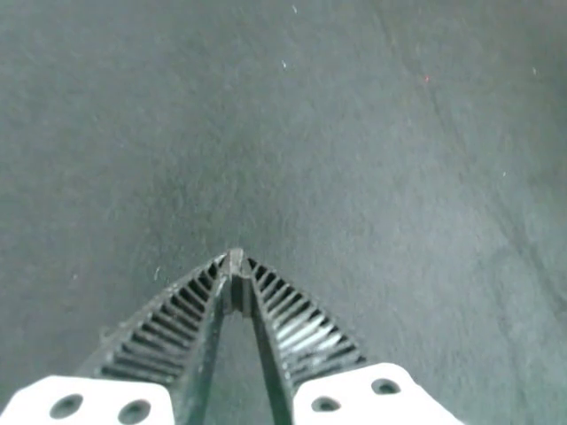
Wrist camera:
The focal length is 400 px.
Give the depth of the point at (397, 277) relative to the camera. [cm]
About 19.3 cm.

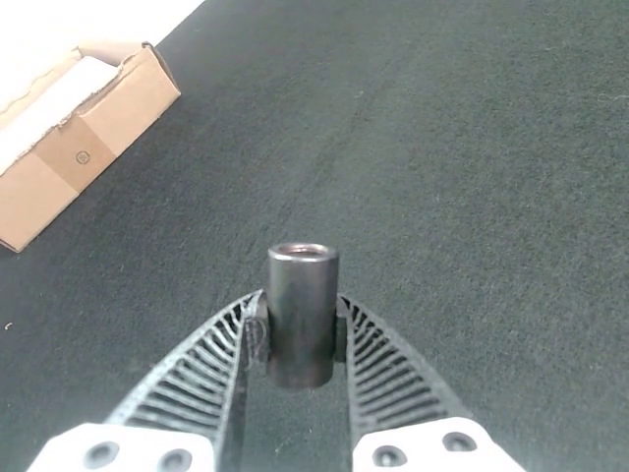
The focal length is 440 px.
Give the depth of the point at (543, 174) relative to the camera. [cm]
About 21.8 cm.

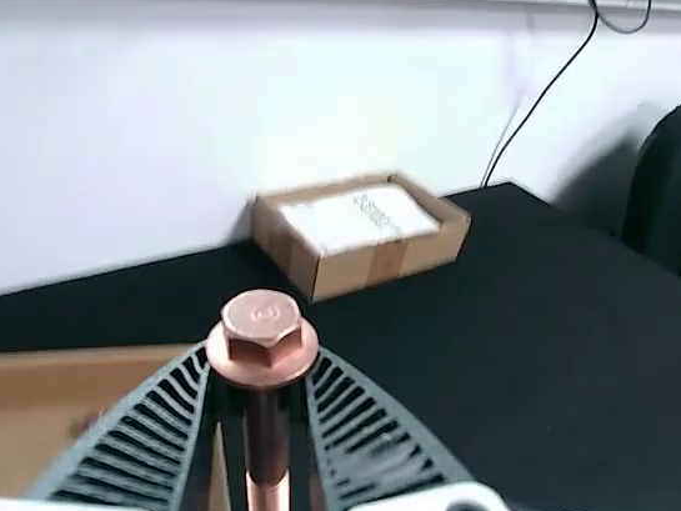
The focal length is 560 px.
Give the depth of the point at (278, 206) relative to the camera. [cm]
About 58.7 cm.

